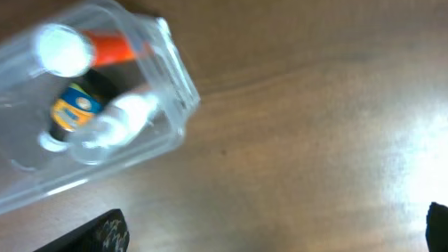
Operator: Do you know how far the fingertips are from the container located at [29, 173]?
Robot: roughly 44.7 centimetres
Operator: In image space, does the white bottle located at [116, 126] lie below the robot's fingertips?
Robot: no
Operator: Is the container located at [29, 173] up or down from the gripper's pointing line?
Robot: down
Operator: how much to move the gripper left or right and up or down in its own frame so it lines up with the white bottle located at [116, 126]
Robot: 12.7 centimetres left, then 3.6 centimetres down
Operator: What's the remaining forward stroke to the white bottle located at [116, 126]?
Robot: roughly 14.8 centimetres
